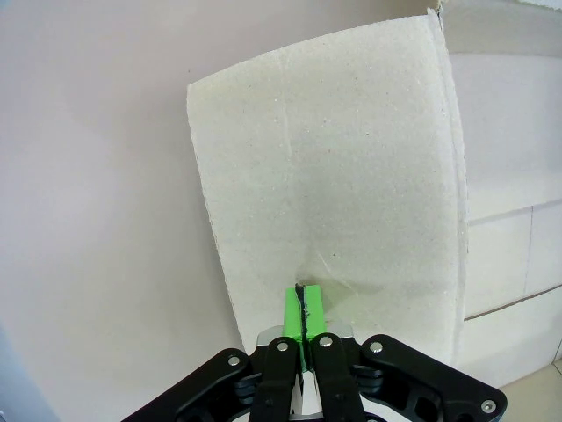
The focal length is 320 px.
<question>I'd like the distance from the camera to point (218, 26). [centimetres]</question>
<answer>Estimated at 18.8 centimetres.</answer>
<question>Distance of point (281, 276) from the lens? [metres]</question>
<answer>Roughly 0.165 metres.</answer>
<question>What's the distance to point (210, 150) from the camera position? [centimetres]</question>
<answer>15.8 centimetres.</answer>
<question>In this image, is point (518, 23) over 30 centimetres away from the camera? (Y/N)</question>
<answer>N</answer>
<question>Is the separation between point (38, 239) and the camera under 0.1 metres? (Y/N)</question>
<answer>N</answer>
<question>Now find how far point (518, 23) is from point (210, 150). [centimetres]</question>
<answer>My estimate is 25.8 centimetres.</answer>
